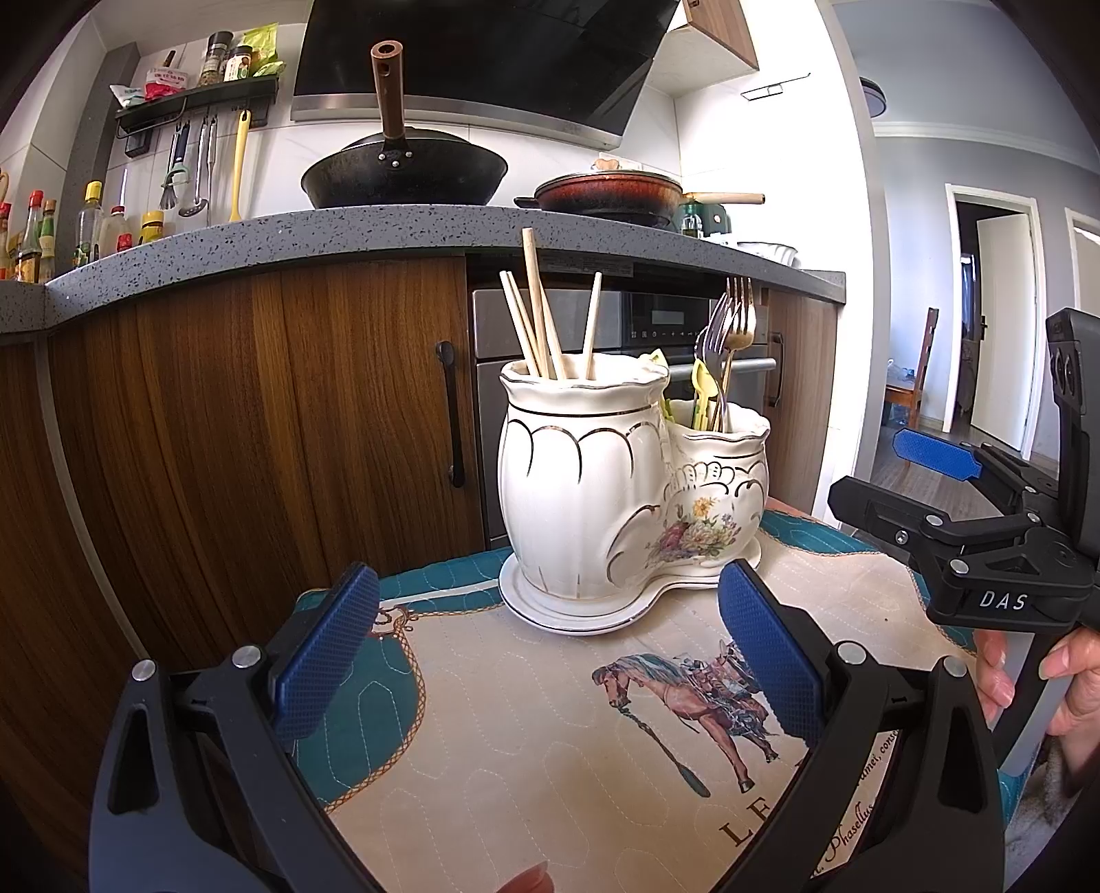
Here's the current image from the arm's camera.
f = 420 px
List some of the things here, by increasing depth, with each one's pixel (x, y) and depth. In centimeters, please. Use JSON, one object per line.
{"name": "printed tablecloth", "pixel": [466, 745], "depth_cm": 16.0}
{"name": "white ceramic utensil holder", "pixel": [603, 497], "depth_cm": 18.9}
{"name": "yellow spoon", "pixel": [706, 389], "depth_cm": 27.9}
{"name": "black wok", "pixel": [399, 163], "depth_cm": 46.4}
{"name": "stainless steel oven", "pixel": [633, 323], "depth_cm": 53.3}

